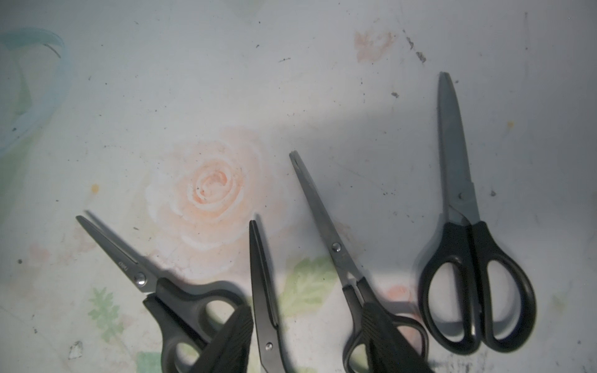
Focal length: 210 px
the scissors located at column 469, row 247 lateral position vs fingertips: right: 0.110 m
the scissors located at column 469, row 247 ahead of fingertips along the approach axis: 0.045 m
